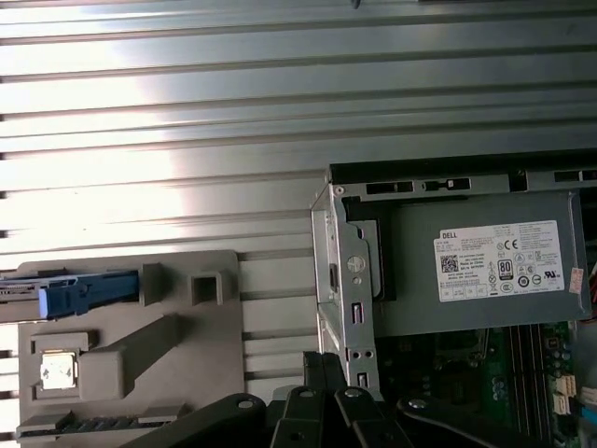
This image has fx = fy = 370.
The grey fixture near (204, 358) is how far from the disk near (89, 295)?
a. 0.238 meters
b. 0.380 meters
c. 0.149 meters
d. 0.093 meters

c.

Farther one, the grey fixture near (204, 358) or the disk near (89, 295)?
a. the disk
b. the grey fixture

b.

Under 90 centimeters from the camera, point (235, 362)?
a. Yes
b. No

a.

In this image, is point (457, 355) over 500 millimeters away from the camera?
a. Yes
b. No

b.

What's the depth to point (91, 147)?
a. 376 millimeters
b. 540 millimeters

a.

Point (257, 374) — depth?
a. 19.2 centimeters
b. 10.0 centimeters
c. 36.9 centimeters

c.

